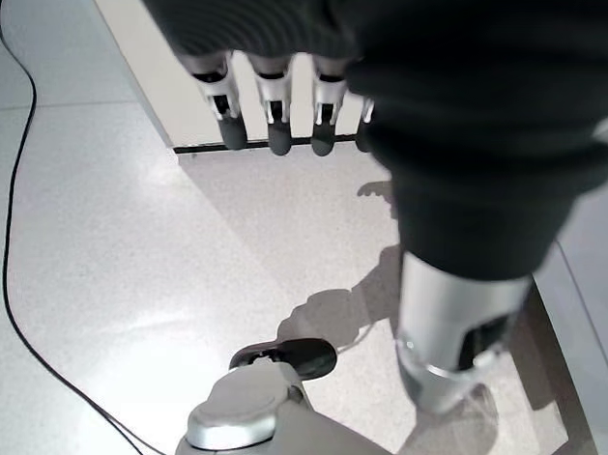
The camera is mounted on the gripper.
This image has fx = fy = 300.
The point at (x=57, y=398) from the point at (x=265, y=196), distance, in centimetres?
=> 49.0 cm
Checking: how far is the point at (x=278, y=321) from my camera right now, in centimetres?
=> 52.6 cm
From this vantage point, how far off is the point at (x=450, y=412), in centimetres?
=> 46.8 cm
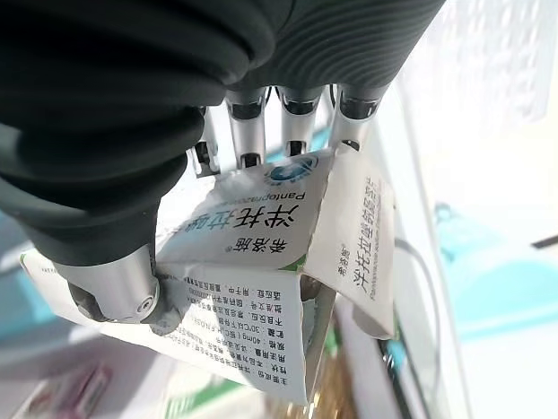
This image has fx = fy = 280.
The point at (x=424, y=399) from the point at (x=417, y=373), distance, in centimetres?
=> 3.6 cm
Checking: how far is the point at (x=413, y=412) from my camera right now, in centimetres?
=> 25.2 cm
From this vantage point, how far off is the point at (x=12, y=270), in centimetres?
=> 19.6 cm
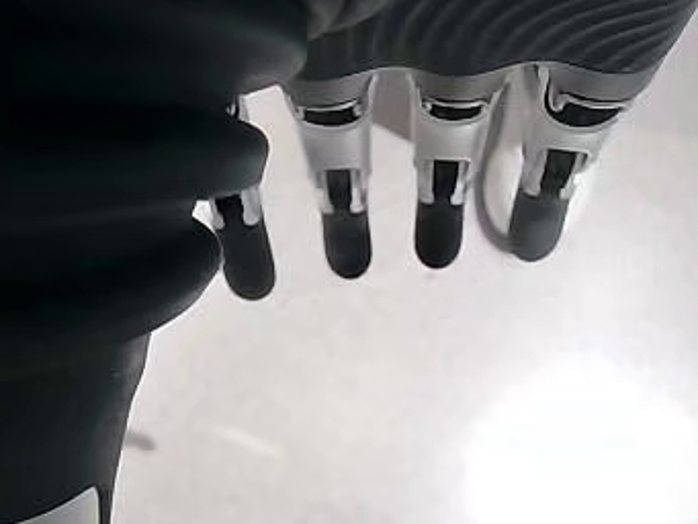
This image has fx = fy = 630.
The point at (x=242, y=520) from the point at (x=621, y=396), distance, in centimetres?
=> 34.2 cm
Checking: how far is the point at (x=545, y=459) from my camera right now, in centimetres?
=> 51.0 cm
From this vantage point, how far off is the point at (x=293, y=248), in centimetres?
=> 57.1 cm
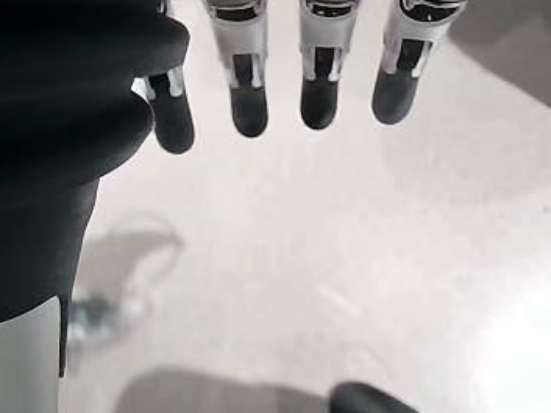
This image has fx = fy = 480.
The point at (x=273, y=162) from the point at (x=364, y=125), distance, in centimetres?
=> 12.5 cm
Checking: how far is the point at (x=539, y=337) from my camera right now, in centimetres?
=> 51.7 cm
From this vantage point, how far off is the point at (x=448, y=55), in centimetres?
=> 59.6 cm
